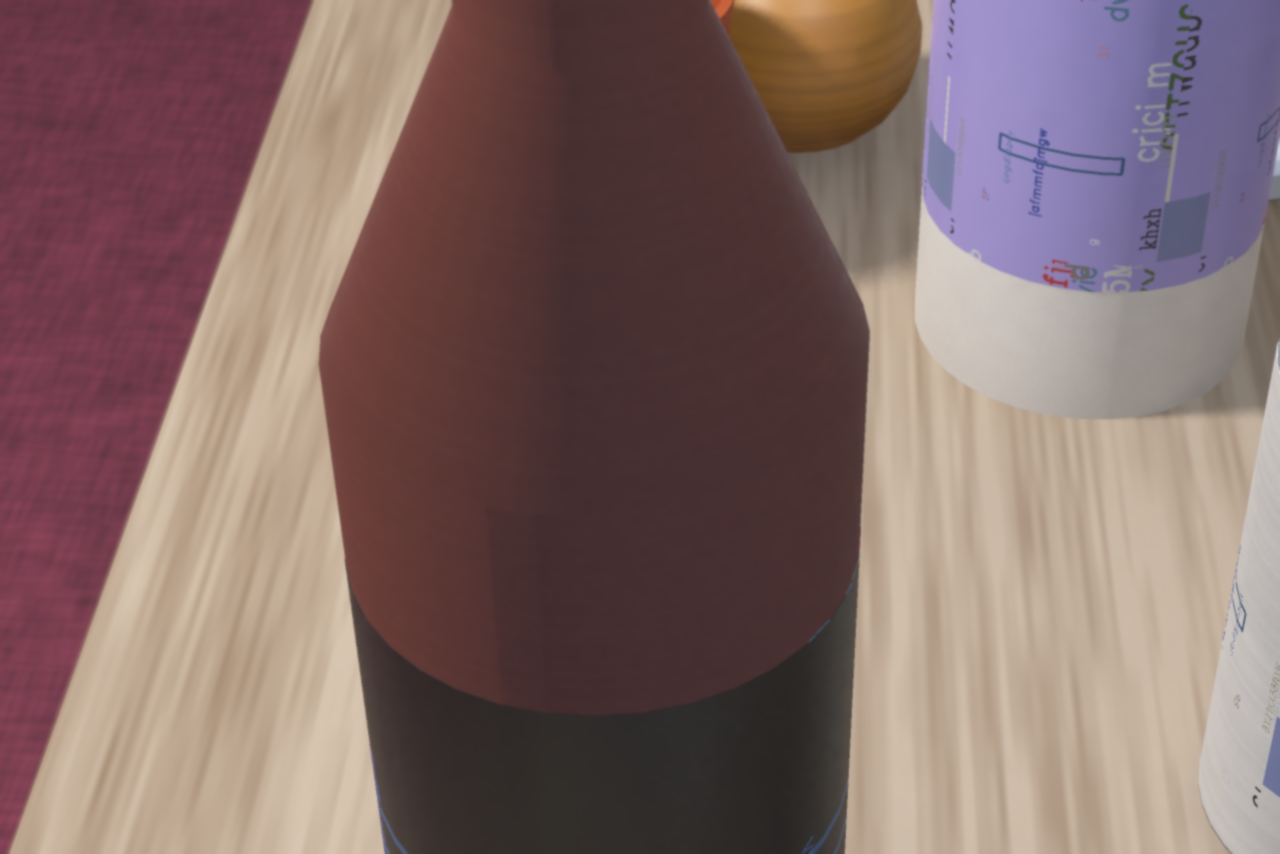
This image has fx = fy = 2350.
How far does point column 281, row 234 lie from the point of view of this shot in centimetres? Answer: 67.6 cm.
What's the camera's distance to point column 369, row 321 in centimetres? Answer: 30.5 cm.
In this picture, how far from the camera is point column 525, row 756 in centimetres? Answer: 32.6 cm.
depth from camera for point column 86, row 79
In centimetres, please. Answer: 196.4 cm.
